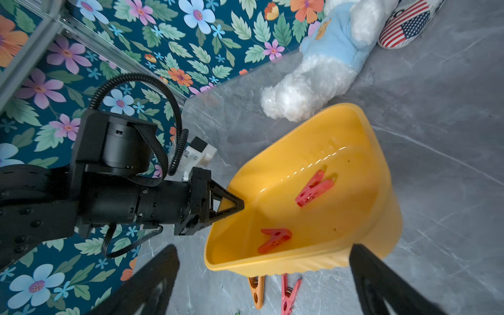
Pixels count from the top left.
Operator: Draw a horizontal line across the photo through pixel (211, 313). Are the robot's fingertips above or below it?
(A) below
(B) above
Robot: B
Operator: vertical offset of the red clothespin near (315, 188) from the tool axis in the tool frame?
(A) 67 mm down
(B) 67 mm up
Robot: A
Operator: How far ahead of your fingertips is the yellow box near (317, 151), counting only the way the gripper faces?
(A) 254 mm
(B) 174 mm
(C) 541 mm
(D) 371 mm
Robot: B
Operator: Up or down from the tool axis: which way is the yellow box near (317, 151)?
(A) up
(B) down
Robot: B
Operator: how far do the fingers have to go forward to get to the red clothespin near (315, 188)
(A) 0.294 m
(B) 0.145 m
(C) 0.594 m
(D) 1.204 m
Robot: B
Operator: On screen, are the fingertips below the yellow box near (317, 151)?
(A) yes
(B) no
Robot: A
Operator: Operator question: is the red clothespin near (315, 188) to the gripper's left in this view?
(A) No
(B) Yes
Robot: A
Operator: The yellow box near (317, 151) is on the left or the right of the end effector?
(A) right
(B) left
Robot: A
